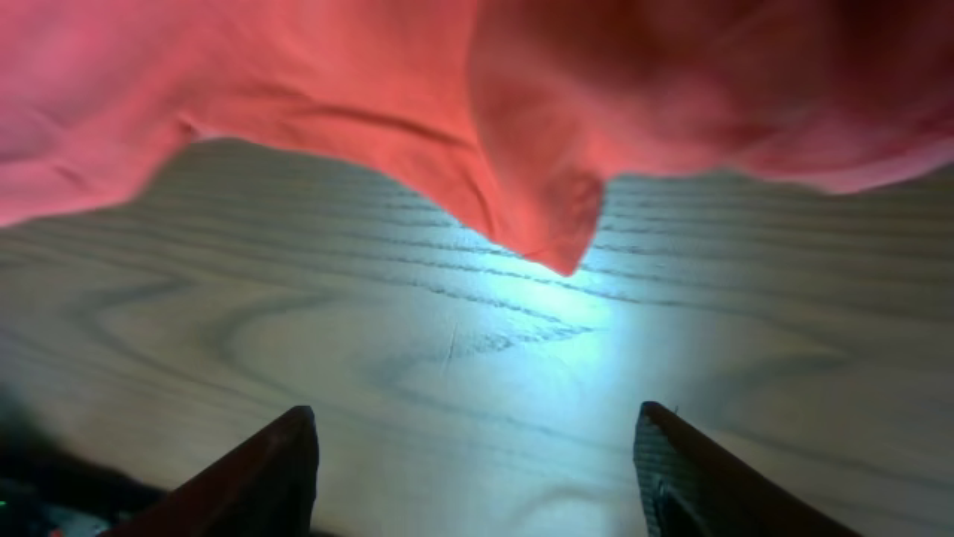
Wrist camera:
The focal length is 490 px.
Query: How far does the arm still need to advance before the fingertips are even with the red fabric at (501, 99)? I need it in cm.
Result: about 8.5cm
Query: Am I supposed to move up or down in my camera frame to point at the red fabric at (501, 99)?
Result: up
